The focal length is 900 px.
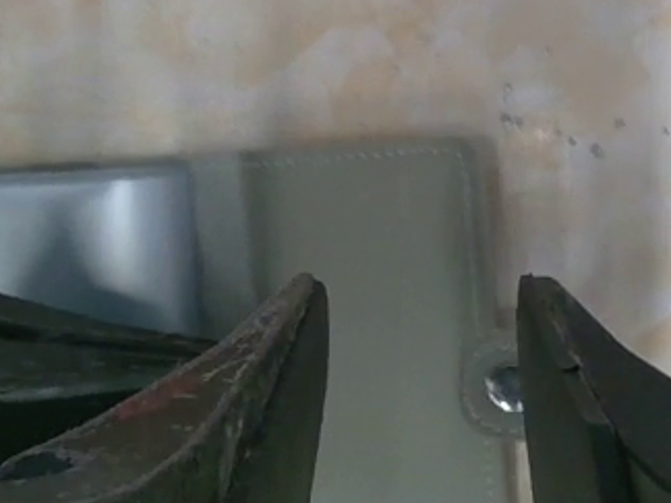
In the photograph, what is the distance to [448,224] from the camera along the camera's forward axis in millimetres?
206

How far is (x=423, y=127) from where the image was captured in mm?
205

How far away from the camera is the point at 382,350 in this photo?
8.50 inches

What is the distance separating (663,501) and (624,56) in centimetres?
14.4

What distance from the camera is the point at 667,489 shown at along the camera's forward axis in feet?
0.201

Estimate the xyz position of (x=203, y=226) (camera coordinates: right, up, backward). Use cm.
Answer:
(-3.2, 0.7, -23.1)

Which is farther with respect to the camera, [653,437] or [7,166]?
[7,166]

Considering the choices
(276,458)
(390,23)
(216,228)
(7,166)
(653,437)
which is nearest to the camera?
(653,437)

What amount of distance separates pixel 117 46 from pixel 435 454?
13.0 cm

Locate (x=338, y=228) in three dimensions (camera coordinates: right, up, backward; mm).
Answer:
(1, 6, -217)

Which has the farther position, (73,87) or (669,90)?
(73,87)

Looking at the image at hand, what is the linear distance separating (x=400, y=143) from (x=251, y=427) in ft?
0.410

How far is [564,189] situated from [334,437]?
3.24 inches

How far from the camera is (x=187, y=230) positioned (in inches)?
9.11

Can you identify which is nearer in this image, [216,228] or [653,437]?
[653,437]

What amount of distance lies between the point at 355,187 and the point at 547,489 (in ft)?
0.353

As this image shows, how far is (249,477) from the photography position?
9.1cm

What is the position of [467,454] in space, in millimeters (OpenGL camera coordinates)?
(31, -47, -211)

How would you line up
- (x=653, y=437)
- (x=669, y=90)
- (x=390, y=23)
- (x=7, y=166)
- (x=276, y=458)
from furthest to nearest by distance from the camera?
(x=7, y=166), (x=390, y=23), (x=669, y=90), (x=276, y=458), (x=653, y=437)

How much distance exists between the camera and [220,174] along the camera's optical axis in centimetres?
22.7

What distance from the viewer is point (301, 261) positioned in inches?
8.71

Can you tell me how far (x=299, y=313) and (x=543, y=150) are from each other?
0.300 ft

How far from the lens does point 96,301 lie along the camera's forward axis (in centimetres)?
23.8
